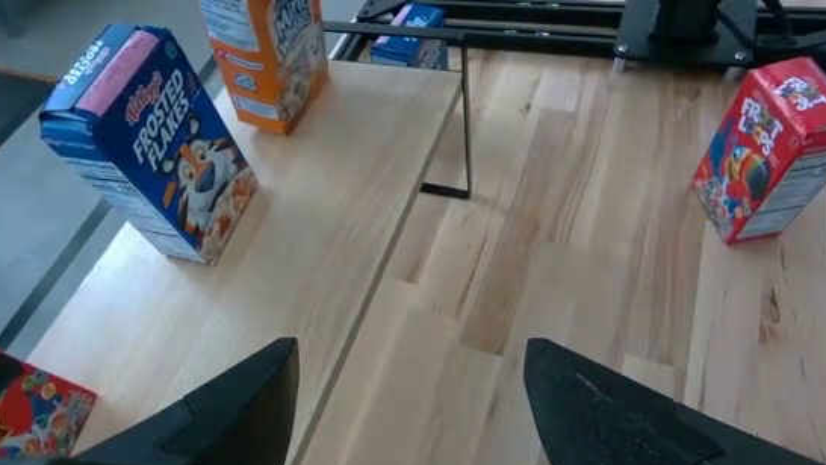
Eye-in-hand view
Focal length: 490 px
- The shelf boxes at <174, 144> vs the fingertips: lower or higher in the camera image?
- higher
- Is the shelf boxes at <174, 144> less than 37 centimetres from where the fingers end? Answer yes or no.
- yes
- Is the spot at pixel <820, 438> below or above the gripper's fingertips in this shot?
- below
